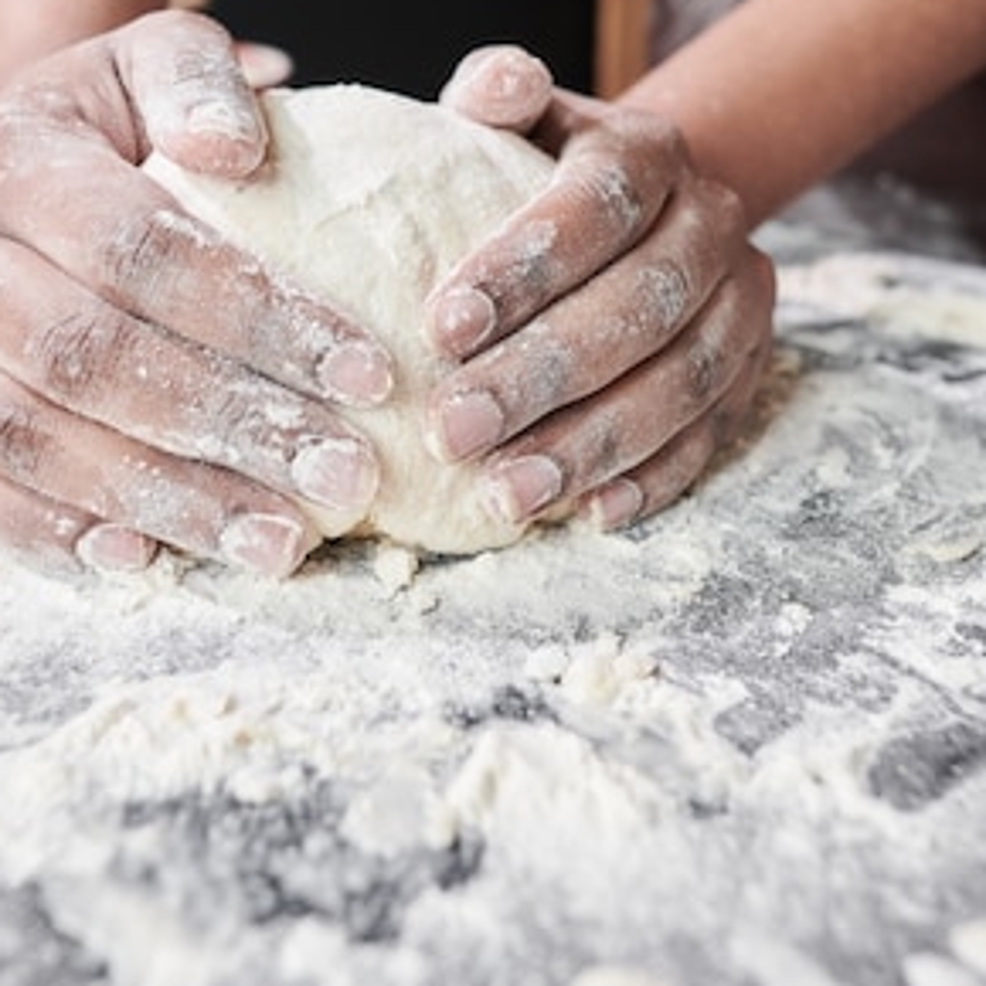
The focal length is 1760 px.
Any idea how far the spot at pixel (797, 661) is from the white dough at (379, 260)?

125 millimeters

Measure the spot at pixel (974, 627) to the spot at pixel (49, 100), straight line.

234 millimeters

The white dough at (379, 260) — depth?

399 millimeters

How far off is the spot at pixel (974, 627) from whoever took this picture?

366 millimeters

Quick one: depth of the spot at pixel (600, 501)?

399 millimeters

